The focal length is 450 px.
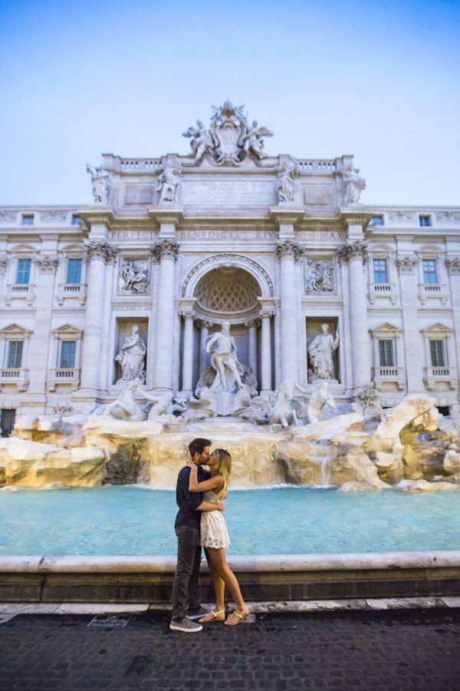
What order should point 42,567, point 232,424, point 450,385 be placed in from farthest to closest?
point 450,385 → point 232,424 → point 42,567

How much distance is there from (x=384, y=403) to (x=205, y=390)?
31.1 feet

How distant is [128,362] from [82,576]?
1895cm

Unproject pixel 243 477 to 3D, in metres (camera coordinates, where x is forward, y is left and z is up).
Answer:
(12.76, -0.38, -3.76)

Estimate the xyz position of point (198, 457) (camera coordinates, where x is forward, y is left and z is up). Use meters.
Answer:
(4.13, 0.29, -1.03)

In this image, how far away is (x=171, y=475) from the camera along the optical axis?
12.9 metres

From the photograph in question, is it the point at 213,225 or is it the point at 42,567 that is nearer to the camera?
the point at 42,567

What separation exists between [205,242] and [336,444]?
14.2 m

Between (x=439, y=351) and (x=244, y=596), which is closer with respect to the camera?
(x=244, y=596)

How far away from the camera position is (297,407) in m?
18.0

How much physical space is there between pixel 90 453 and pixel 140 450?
150cm

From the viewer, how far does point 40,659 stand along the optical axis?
10.5 feet

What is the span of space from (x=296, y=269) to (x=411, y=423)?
37.6ft

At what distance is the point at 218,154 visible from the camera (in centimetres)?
2511

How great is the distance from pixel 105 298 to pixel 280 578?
20.7 m

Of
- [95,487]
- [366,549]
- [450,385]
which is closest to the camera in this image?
[366,549]

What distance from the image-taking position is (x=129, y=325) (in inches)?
946

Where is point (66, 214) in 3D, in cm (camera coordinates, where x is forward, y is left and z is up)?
(2566, 937, 748)

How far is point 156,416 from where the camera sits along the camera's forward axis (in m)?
17.4

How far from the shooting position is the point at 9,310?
963 inches

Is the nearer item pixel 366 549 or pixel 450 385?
pixel 366 549

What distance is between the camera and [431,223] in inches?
1010

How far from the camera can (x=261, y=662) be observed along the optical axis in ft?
10.5
